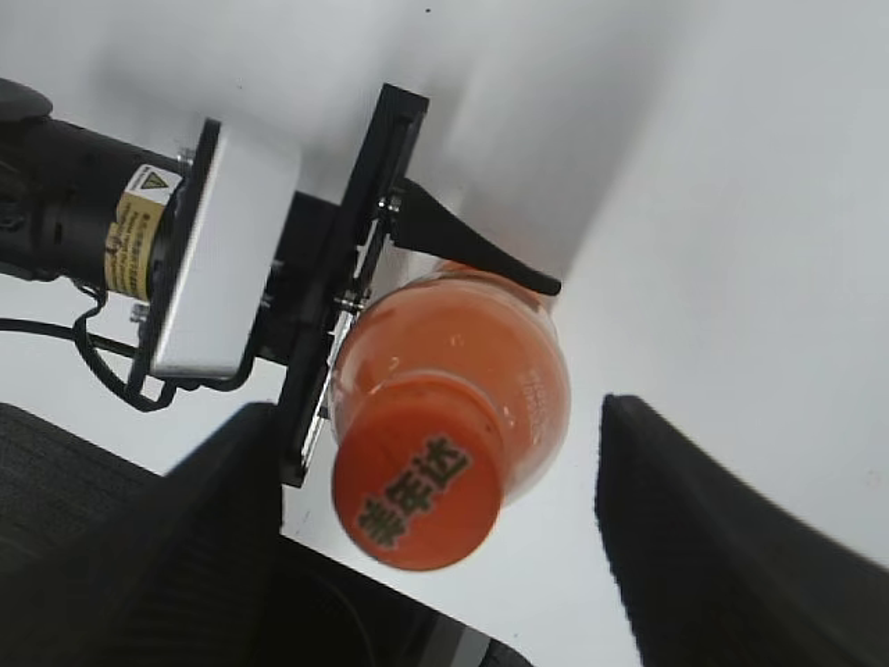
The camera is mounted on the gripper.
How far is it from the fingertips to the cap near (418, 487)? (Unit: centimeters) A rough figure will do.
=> 1 centimeter
